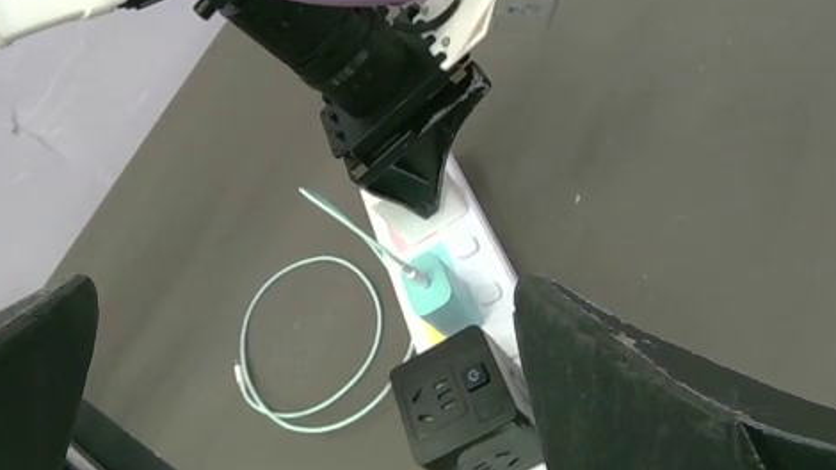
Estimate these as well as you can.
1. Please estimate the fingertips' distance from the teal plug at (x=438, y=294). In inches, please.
11.2 inches
